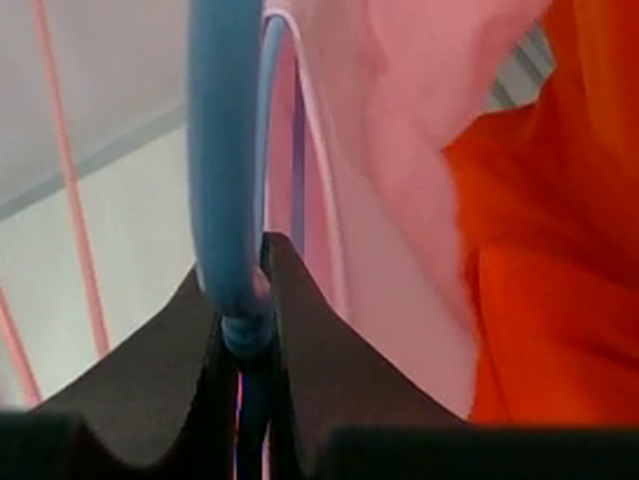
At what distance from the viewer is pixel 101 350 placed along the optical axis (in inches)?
26.65

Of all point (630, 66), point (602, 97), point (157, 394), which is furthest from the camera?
point (602, 97)

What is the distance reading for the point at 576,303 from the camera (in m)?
0.571

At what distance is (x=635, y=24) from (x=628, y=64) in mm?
32

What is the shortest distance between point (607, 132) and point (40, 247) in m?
0.447

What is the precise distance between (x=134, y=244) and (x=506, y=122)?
295 mm

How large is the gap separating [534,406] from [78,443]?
553mm

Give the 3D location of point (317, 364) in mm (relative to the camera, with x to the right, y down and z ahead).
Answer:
(0, 12, 94)

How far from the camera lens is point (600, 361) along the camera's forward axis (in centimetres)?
55.8

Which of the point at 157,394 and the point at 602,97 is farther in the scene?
the point at 602,97

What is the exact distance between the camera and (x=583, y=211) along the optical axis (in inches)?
24.44

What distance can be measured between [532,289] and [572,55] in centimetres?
14.7

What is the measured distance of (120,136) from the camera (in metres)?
0.748

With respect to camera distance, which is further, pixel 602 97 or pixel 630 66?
pixel 602 97

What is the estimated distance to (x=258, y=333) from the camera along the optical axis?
10.3 cm

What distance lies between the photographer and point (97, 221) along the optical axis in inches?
28.62

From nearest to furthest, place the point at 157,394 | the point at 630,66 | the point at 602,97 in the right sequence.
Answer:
the point at 157,394 → the point at 630,66 → the point at 602,97

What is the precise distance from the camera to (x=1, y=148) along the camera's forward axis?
2.320ft

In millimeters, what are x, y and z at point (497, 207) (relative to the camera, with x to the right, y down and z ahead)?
(120, -24, 632)

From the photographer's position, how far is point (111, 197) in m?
0.732

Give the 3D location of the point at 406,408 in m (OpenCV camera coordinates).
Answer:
(0.007, 0.014, 0.082)

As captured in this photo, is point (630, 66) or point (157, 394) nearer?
point (157, 394)

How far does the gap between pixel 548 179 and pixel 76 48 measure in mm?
350
